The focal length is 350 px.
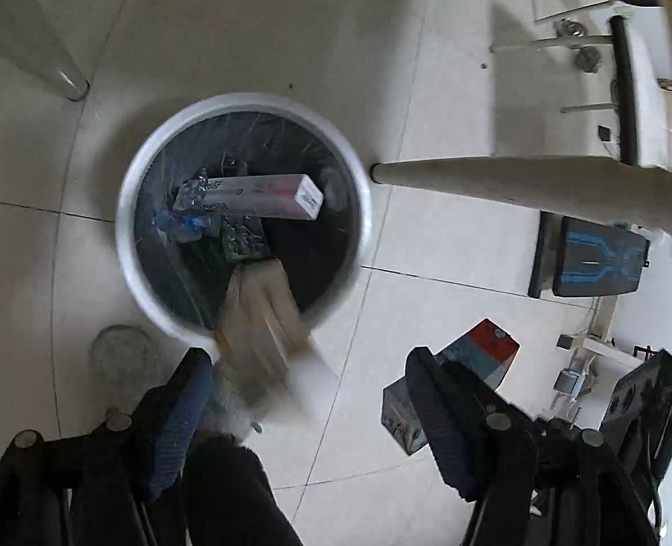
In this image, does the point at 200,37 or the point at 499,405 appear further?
the point at 200,37

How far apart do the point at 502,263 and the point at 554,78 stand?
0.699 m

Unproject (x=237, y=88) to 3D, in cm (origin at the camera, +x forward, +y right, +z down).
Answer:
(49.0, -15.5, -29.6)

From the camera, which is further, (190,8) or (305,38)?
(305,38)

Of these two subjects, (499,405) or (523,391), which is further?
(523,391)

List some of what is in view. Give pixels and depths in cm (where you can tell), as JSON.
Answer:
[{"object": "pink-and-white box", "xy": [249, 198]}, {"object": "round white bin", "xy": [123, 238], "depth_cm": 30.8}, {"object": "white medicine box", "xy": [272, 340]}]

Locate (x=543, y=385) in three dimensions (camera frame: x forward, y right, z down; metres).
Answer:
(1.356, 0.966, 0.525)

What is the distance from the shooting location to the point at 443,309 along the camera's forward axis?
841 millimetres

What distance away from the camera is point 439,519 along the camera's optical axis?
1278 millimetres

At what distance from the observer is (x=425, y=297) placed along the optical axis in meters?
0.799

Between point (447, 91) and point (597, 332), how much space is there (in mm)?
1609

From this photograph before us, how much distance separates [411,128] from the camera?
2.169 ft

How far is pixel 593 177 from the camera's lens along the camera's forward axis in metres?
0.271

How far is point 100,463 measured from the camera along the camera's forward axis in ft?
0.189

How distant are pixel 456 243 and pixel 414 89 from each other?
14.66 inches

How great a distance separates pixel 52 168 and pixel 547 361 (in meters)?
1.721

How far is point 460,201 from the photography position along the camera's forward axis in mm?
784

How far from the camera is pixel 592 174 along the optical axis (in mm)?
273
